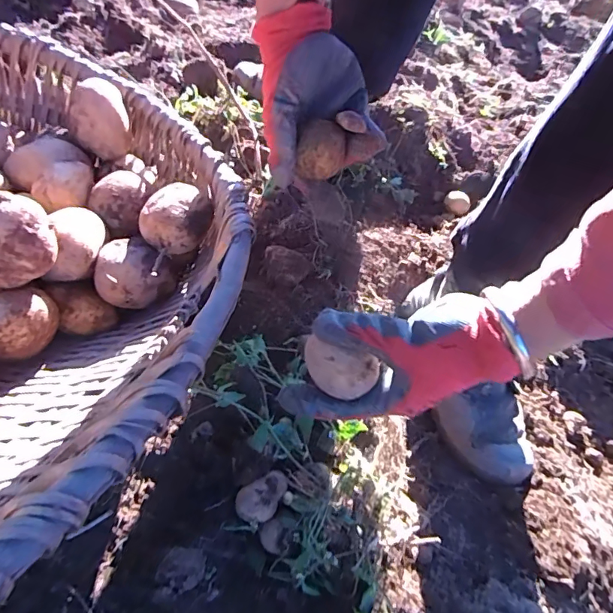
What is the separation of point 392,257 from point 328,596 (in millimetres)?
356

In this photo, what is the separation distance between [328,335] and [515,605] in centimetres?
23.7

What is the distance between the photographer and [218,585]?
1.046ft

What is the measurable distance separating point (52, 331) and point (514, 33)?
147.3cm

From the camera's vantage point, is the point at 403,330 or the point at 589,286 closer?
the point at 589,286

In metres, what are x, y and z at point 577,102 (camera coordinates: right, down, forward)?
(0.187, -0.142, 0.322)

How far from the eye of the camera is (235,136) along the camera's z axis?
1.909 ft

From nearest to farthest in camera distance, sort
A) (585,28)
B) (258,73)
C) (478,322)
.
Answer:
1. (478,322)
2. (258,73)
3. (585,28)

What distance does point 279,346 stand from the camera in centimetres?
44.1

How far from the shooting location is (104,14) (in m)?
0.795

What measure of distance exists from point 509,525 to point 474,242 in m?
0.242

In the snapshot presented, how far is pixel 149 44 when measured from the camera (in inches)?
29.94

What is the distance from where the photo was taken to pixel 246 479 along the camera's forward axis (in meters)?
0.355

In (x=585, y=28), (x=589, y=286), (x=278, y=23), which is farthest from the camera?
(x=585, y=28)

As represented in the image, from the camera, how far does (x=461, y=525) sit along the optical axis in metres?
0.370

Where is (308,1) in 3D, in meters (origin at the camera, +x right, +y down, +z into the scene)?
(0.001, -0.231, 0.344)

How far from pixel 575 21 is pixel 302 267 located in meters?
1.430

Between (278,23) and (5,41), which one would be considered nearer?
(278,23)

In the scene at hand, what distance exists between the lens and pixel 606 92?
11.92 inches

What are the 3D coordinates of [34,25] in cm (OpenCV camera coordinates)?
(-45.9, -47.4, 74.7)

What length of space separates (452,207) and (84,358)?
1.817ft

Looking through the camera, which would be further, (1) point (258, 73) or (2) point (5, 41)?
(1) point (258, 73)

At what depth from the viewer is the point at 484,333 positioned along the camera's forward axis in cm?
26.9
